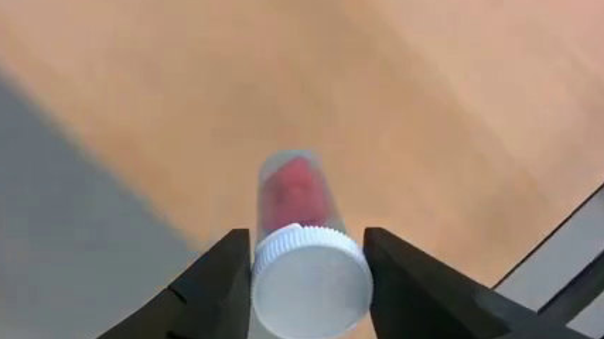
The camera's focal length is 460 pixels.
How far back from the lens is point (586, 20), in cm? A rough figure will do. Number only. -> 18
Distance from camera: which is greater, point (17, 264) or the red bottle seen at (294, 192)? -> point (17, 264)
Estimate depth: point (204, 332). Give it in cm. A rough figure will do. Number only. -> 6
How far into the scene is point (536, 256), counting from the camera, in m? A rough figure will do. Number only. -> 0.35
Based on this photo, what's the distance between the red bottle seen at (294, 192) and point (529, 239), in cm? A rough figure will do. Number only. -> 12
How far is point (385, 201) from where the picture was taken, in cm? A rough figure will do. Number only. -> 18
